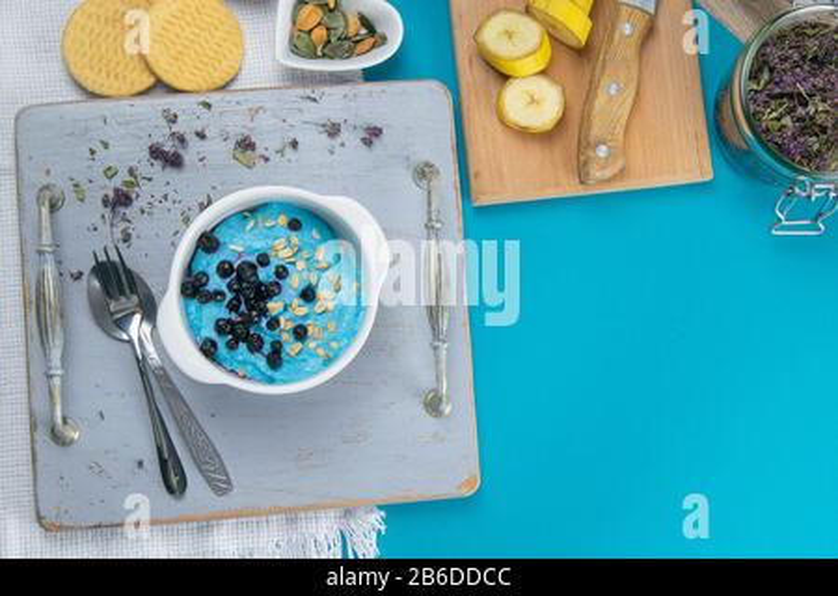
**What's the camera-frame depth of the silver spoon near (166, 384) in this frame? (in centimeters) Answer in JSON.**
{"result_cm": 101.2}

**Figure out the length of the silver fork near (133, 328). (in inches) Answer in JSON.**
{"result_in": 6.0}

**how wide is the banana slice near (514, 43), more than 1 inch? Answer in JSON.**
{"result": true}

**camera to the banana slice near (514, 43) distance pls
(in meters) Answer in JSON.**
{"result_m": 1.070}

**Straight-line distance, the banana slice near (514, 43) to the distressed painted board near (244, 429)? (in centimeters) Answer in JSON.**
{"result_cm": 29.4}

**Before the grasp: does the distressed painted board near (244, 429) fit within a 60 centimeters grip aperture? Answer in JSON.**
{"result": true}

